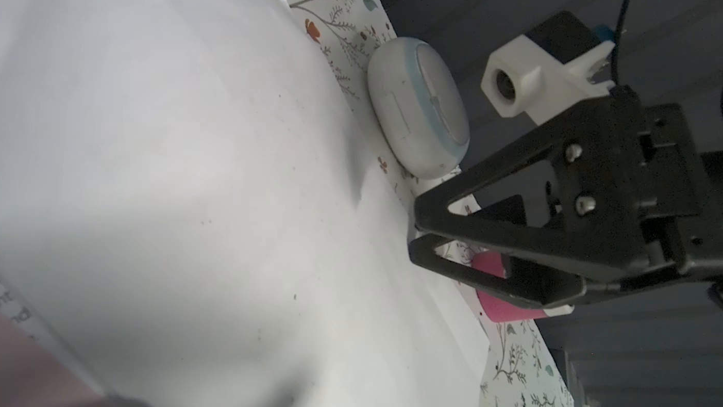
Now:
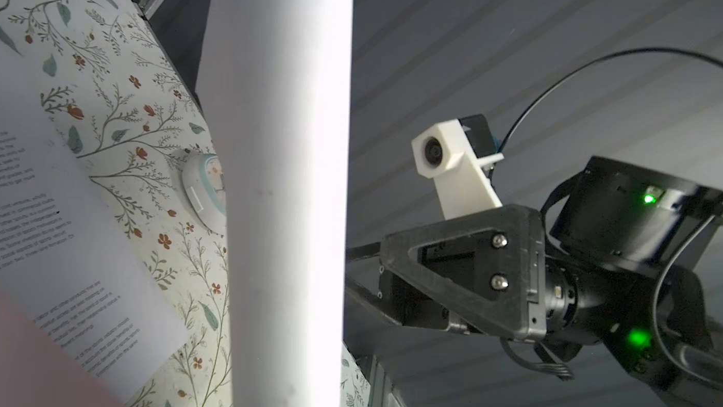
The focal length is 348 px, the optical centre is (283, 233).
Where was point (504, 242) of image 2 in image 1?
moved
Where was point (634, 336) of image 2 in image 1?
out of view
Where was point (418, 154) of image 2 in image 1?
moved
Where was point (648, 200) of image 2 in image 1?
moved
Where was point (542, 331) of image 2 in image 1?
moved
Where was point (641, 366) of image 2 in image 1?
moved
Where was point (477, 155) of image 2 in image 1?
moved
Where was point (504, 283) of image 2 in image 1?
moved
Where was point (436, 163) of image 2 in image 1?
moved
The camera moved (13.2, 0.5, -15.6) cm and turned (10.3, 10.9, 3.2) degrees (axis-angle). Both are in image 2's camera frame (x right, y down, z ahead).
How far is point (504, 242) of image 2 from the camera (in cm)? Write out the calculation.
Match in image 1: it moved, so can't triangulate
Depth by eye: about 18.7 cm
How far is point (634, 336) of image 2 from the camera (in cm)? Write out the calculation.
Match in image 1: out of view, so can't triangulate
Depth by eye: about 23.3 cm
